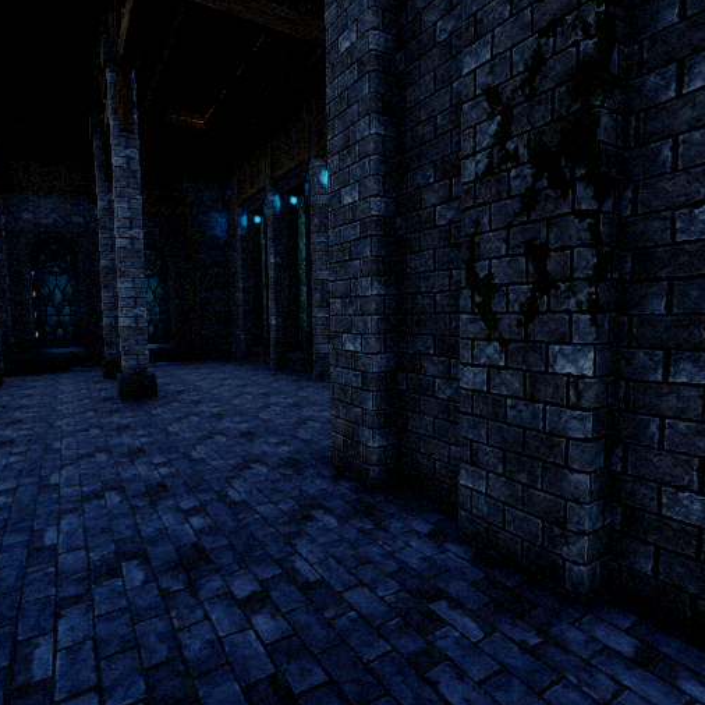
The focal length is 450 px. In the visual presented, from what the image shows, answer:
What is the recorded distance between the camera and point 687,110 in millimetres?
2358

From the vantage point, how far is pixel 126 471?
4936mm

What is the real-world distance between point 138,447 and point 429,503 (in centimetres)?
396

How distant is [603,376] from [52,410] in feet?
30.0

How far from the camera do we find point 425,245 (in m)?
4.03

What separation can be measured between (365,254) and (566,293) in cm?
209

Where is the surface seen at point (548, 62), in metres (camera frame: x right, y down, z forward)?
(1.14, -1.71, 2.66)

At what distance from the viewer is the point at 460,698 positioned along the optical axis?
2025 mm

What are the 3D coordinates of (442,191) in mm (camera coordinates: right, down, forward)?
(756, -1368, 3822)

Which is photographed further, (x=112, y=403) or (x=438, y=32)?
(x=112, y=403)

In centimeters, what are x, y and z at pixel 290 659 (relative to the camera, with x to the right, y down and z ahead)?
(-32, 155, 224)

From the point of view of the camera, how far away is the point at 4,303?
14.0m

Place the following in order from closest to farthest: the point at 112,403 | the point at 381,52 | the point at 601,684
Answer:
the point at 601,684
the point at 381,52
the point at 112,403

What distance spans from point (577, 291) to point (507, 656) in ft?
6.46

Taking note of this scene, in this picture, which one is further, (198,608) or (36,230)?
(36,230)

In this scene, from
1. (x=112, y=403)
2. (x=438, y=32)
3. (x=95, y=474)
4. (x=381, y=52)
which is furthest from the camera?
(x=112, y=403)

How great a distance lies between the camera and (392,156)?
427 cm

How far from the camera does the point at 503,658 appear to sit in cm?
227

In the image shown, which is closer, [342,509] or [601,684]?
[601,684]

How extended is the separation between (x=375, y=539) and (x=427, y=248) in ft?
8.16

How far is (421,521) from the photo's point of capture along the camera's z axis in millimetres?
3736

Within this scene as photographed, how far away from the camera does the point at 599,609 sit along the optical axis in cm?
264

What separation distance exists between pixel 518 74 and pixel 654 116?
83cm
